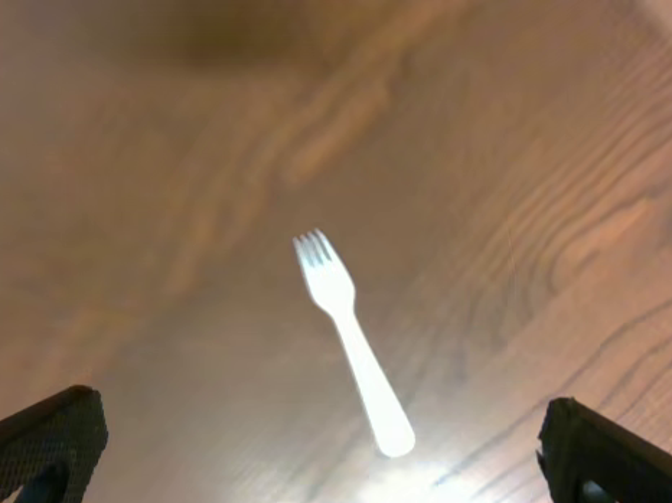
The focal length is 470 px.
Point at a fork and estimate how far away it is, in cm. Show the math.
Location: (328, 278)
Edge pixels: (307, 234), (404, 453)
Span in the image = √((404 - 307)² + (453 - 234)²) = 240 px
True span ≈ 16.1 cm
Depth = focal length × true span / span in the image = 470 × 16.1 / 240 = 31.5 cm
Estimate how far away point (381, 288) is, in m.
0.313
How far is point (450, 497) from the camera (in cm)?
31.7
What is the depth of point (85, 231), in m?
0.306
